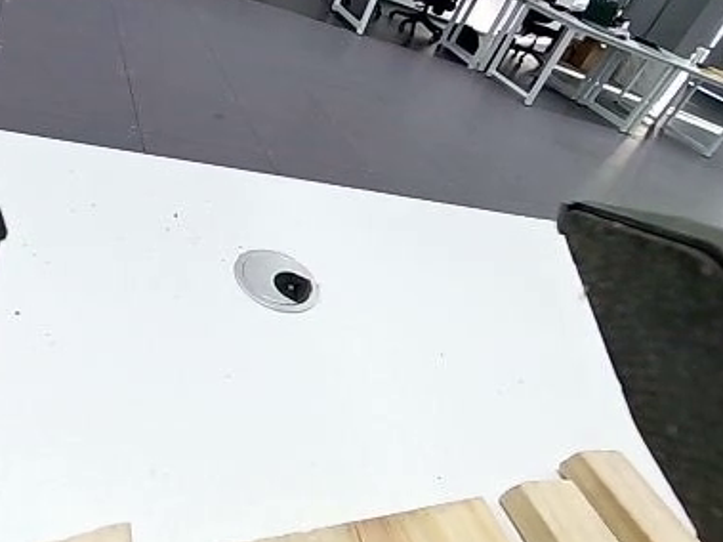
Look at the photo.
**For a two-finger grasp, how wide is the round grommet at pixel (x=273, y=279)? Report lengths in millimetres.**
Approximately 61 millimetres

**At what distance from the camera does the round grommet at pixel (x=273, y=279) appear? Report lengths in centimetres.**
Approximately 38.4 centimetres

